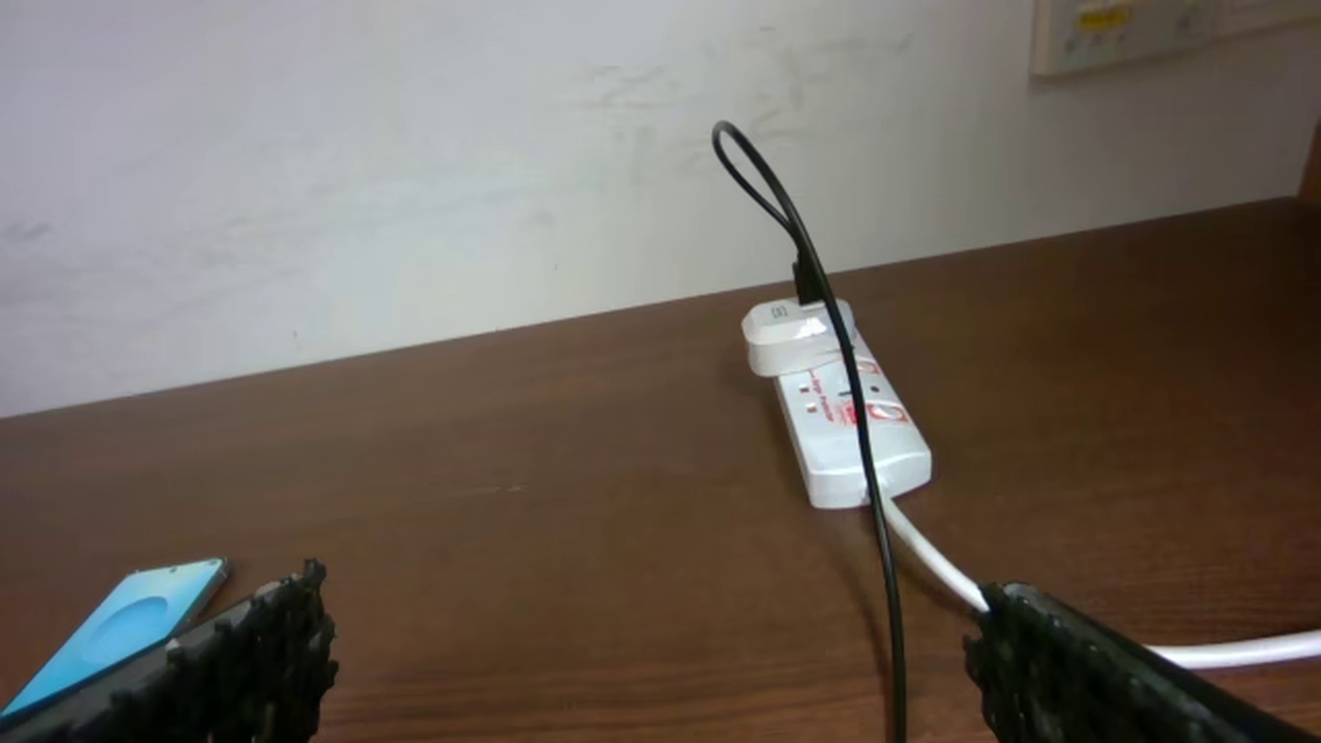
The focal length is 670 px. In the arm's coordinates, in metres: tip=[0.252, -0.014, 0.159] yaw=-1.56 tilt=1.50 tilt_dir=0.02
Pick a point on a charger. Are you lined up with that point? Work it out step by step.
Charger: at (888, 539)
Spot straight below the gripper: below the picture
Offset right in the picture ~ 0.078 m
Offset up in the picture ~ 0.169 m
Picture right, in the arm's axes = (cos(yaw), sin(yaw)) = (cos(-1.56), sin(-1.56)) = (0.011, -1.000)
Picture up, in the arm's axes = (-sin(yaw), cos(yaw)) = (1.000, 0.011)
Move = offset right * picture right + offset up * picture up = 0.078 * (0.011, -1.000) + 0.169 * (1.000, 0.011) = (0.170, -0.076) m
Target = tip + move = (0.252, -0.014) + (0.170, -0.076) = (0.422, -0.090) m
Distance to move = sqrt(0.170**2 + (-0.076)**2) = 0.186 m
Lined up (within 0.02 m)? 0.186 >= 0.02, so no
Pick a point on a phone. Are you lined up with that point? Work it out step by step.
Phone: at (135, 618)
Spot straight below the gripper: below the picture
Offset right in the picture ~ -0.324 m
Offset up in the picture ~ 0.187 m
Picture right, in the arm's axes = (cos(yaw), sin(yaw)) = (cos(-1.56), sin(-1.56)) = (0.011, -1.000)
Picture up, in the arm's axes = (-sin(yaw), cos(yaw)) = (1.000, 0.011)
Move = offset right * picture right + offset up * picture up = -0.324 * (0.011, -1.000) + 0.187 * (1.000, 0.011) = (0.183, 0.326) m
Target = tip + move = (0.252, -0.014) + (0.183, 0.326) = (0.435, 0.312) m
Distance to move = sqrt(0.183**2 + 0.326**2) = 0.374 m
Lined up (within 0.02 m)? 0.374 >= 0.02, so no
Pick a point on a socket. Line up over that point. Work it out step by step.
Socket: at (847, 413)
Spot straight below the gripper: below the picture
Offset right in the picture ~ 0.080 m
Offset up in the picture ~ 0.252 m
Picture right, in the arm's axes = (cos(yaw), sin(yaw)) = (cos(-1.56), sin(-1.56)) = (0.011, -1.000)
Picture up, in the arm's axes = (-sin(yaw), cos(yaw)) = (1.000, 0.011)
Move = offset right * picture right + offset up * picture up = 0.080 * (0.011, -1.000) + 0.252 * (1.000, 0.011) = (0.253, -0.077) m
Target = tip + move = (0.252, -0.014) + (0.253, -0.077) = (0.505, -0.091) m
Distance to move = sqrt(0.253**2 + (-0.077)**2) = 0.264 m
Lined up already (within 0.02 m)? 0.264 >= 0.02, so no
